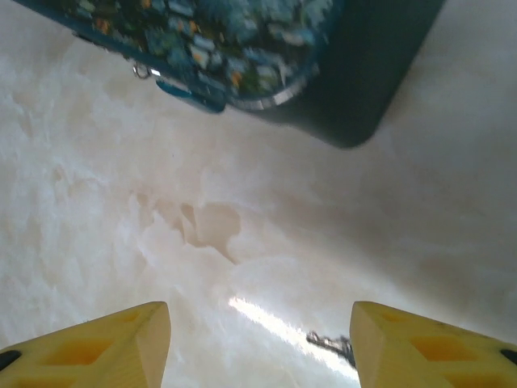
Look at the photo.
The key near column 331, row 343: nearer than 3 cm to the end effector's fingertips? Yes or no?
No

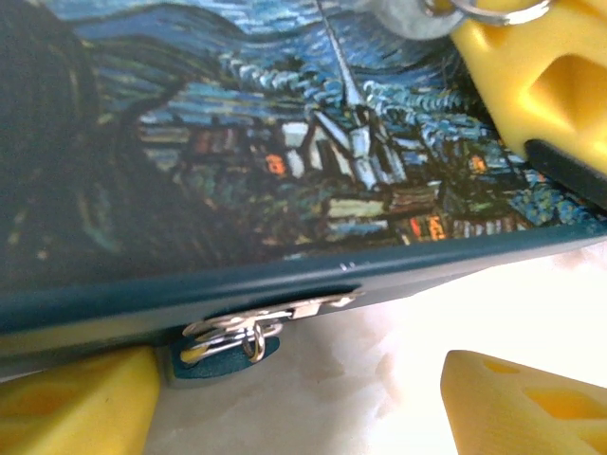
The tiny teal padlock near column 220, row 361: nearer than 5 cm to the end effector's fingertips? Yes or no?
Yes

